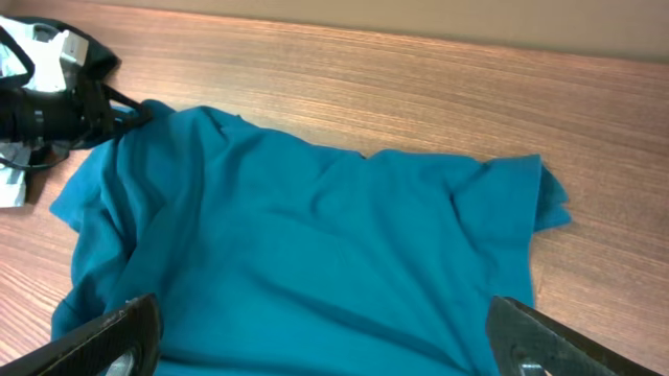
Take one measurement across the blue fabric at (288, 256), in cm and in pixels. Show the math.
Physical size ≈ 60.3 cm
Endpoints: (69, 224), (531, 292)
Apparent size = √((531 - 69)² + (292 - 224)²) = 467 px
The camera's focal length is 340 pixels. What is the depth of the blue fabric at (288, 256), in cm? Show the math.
Depth = focal length · physical size / apparent size = 340 · 60.3 / 467 = 43.9 cm
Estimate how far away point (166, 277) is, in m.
0.42
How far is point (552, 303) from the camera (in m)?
0.34
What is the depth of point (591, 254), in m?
0.35
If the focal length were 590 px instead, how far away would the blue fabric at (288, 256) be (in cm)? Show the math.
Depth = focal length · physical size / apparent size = 590 · 60.3 / 467 = 76.2 cm
